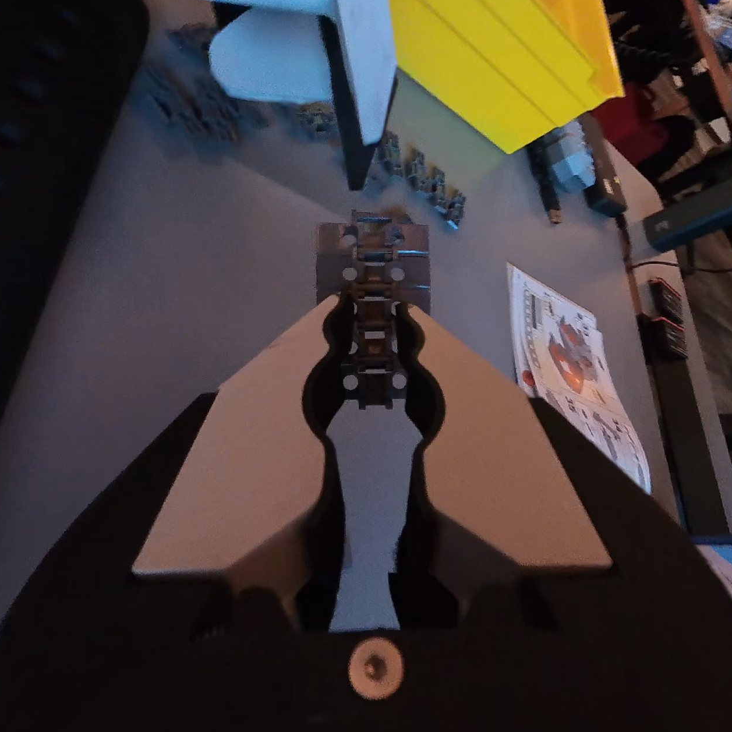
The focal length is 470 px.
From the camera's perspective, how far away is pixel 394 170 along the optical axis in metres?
0.304

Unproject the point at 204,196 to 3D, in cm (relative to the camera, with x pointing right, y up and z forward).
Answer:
(-7.6, 8.2, 22.3)

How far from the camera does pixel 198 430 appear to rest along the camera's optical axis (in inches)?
3.48

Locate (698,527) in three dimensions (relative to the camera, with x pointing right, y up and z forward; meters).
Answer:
(0.316, -0.150, 0.440)

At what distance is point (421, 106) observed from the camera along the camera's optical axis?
1.185ft

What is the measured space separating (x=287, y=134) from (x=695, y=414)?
526 millimetres

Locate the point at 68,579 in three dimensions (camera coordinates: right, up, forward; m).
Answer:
(-0.039, -0.028, 0.066)

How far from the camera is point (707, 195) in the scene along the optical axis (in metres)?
0.547

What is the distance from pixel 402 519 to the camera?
24.1 centimetres

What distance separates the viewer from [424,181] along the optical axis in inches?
12.62

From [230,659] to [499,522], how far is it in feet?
0.130

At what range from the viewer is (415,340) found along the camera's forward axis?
11.6 cm

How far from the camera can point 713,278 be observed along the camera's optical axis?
11.225ft

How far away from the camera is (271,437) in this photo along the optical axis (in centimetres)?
8.7

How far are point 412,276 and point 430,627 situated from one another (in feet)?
0.553

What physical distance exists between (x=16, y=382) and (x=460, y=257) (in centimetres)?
26.8

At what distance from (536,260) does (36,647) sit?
16.14 inches

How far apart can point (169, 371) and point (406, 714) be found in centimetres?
16.9
